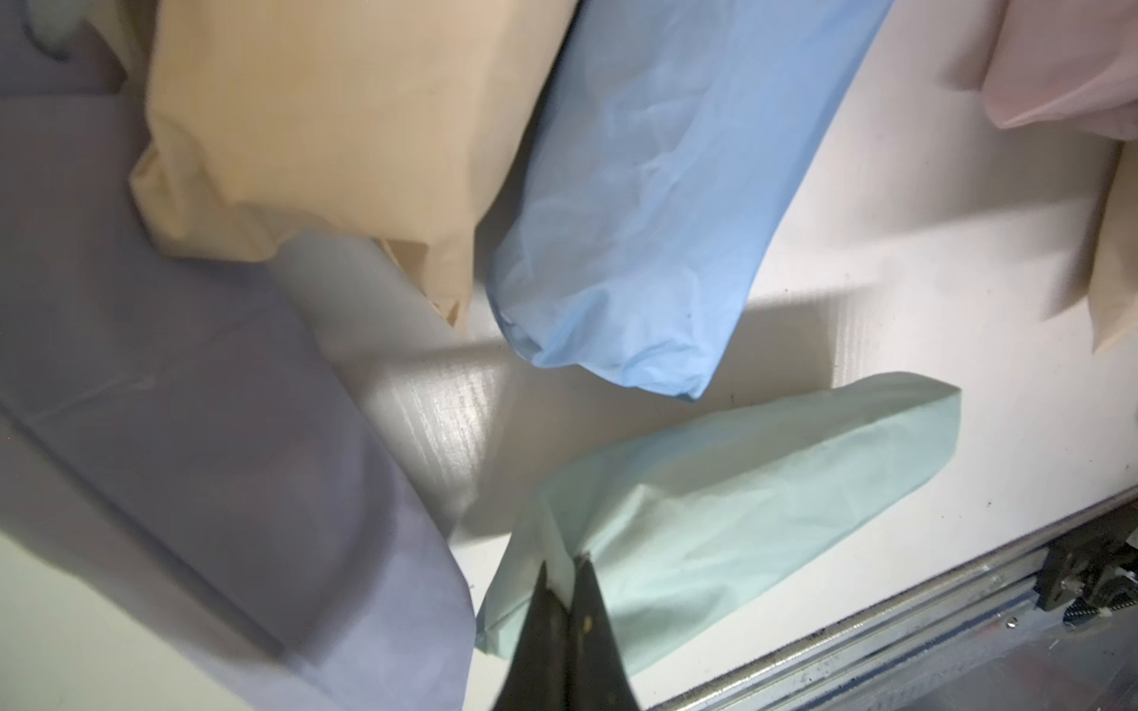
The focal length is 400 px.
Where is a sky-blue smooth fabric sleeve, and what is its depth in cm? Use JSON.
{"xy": [697, 92], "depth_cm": 8.1}
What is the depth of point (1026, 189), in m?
0.171
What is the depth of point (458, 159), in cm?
7.0
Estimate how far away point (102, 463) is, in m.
0.063
